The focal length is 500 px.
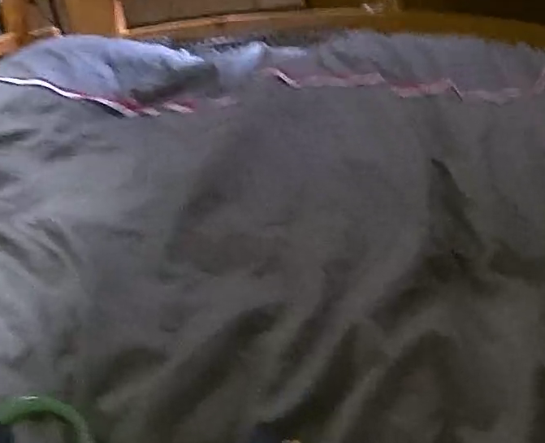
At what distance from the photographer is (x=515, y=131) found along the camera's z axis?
42.6 centimetres

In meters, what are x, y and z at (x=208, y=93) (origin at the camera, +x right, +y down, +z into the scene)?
(-0.069, -0.152, 0.581)

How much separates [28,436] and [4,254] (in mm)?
175

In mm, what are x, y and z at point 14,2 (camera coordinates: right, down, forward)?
(-473, -463, 846)

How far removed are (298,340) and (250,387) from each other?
0.04 meters

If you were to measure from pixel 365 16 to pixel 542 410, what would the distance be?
784 millimetres

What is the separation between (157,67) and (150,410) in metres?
0.47

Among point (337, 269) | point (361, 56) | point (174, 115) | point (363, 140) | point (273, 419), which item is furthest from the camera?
point (361, 56)

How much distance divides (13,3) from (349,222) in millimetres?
865

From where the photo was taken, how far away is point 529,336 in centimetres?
24.5

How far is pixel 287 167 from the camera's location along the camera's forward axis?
0.40 metres

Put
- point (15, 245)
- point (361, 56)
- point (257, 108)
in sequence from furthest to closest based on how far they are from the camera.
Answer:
point (361, 56) → point (257, 108) → point (15, 245)

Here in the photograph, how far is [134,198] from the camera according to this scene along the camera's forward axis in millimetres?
391

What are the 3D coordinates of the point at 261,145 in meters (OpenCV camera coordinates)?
(-0.007, -0.065, 0.429)

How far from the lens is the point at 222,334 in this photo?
259 mm

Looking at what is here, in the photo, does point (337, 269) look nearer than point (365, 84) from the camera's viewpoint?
Yes

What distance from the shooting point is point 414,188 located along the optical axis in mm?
357

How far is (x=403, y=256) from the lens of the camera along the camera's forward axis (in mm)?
297

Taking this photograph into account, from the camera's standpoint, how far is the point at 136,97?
0.57 m

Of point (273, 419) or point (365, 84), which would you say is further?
point (365, 84)

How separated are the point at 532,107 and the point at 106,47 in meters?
0.52

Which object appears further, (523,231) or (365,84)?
(365,84)

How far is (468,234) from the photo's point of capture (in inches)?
12.88
